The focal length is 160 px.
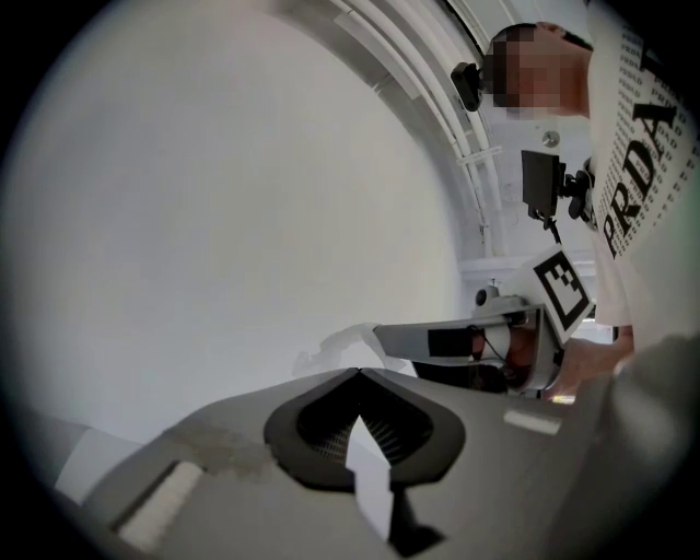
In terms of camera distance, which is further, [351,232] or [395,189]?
[395,189]

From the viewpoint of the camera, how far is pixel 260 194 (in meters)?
0.386

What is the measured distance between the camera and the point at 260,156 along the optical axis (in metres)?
0.376

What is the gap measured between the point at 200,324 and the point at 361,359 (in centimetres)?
52.5

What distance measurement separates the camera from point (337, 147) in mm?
563

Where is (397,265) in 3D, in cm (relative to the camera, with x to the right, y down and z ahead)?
(22.4, -8.2, 79.8)

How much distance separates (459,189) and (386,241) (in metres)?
2.040

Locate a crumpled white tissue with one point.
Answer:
[334, 348]

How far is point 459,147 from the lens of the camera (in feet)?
3.469

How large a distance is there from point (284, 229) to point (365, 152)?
59.4cm

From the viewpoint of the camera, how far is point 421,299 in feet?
3.180

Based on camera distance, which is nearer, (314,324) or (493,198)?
(314,324)

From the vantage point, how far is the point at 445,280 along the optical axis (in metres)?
1.310

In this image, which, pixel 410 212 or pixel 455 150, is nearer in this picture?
pixel 410 212

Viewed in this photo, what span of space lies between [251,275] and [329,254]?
9.83 inches

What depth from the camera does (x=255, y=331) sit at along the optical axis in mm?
372

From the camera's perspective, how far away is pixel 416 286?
36.35 inches

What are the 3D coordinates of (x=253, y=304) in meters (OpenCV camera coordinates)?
(-0.246, 0.057, 0.373)
